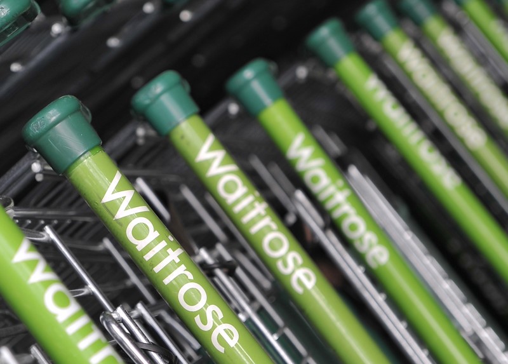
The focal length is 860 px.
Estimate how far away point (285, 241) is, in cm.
55.5
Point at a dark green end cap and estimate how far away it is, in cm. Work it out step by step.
Position in the image: (61, 133)
Edge pixels: (39, 152), (87, 108)
Size in the image = √((87 - 39)² + (152 - 108)²) = 65 px
True size ≈ 3.7 cm
Distance = focal length · true size / size in the image = 860 · 3.7 / 65 = 49.0 cm
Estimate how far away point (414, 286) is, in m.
0.60
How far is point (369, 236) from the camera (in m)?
0.60
